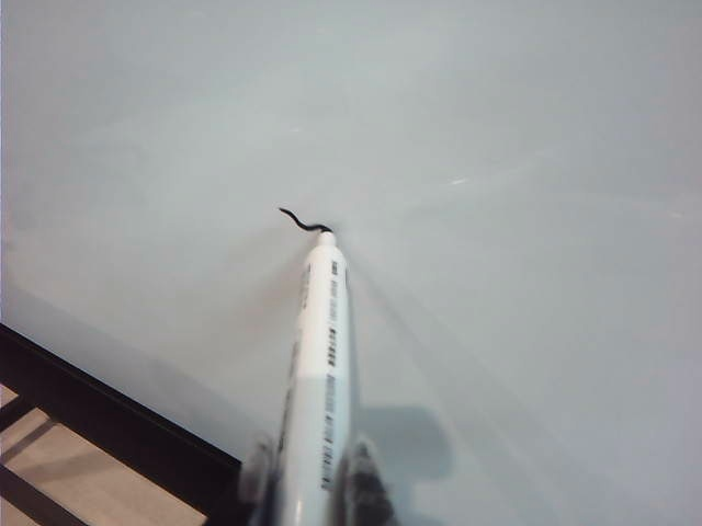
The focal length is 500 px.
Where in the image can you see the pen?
(320,363)

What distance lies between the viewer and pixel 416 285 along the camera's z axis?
0.641 feet

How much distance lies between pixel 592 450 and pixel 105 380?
34.6cm

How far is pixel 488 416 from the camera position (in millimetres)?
205

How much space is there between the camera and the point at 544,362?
0.181 meters

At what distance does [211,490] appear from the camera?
0.332 metres

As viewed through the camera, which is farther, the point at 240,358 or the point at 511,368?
the point at 240,358

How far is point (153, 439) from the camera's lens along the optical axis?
1.172 feet

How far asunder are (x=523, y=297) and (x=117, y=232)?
246mm

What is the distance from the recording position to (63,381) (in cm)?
39.5

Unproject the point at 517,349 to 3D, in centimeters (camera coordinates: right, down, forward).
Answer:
(5.9, 3.2, 18.4)

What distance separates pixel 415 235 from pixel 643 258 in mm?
74

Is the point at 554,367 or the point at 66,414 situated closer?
the point at 554,367

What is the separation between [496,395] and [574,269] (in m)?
0.064

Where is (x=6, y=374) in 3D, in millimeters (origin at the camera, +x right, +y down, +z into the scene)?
(-285, 92, 406)

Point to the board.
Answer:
(494,132)

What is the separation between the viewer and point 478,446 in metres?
0.216

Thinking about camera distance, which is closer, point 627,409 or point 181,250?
point 627,409

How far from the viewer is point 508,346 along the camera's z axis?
0.608 feet
